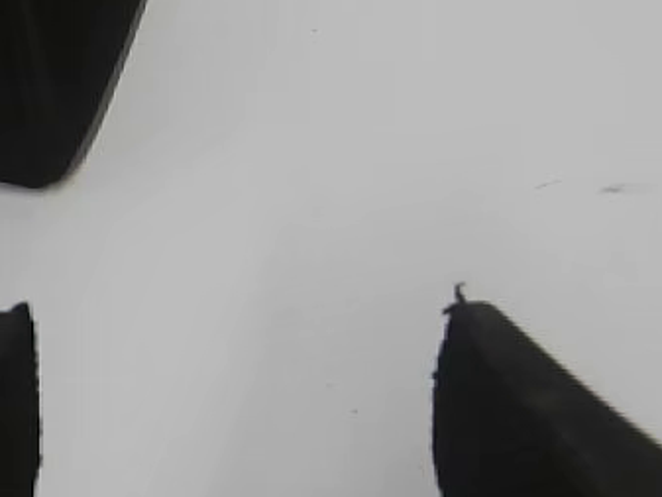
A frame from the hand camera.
Q1. What's the range from the camera to pixel (x=183, y=79) in centimetres?
A1. About 41.0 cm.

Q2. Hey, which is nearer the camera, pixel (x=85, y=401) or pixel (x=627, y=480)?
A2. Pixel (x=627, y=480).

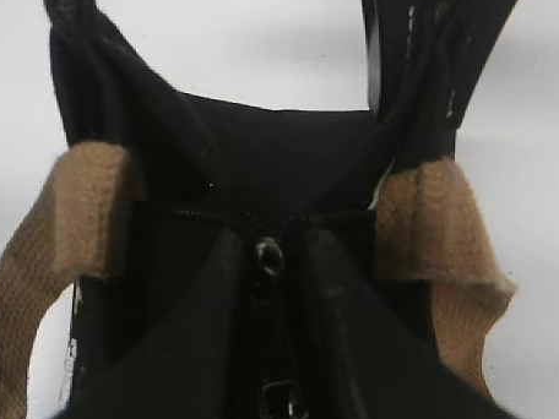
Q3. What's the range from the camera to pixel (x=536, y=206) in centimetres?
A3. About 29.9 cm.

Q4. Hey, which is nearer the camera, pixel (x=336, y=271) or pixel (x=228, y=37)?
A4. Pixel (x=336, y=271).

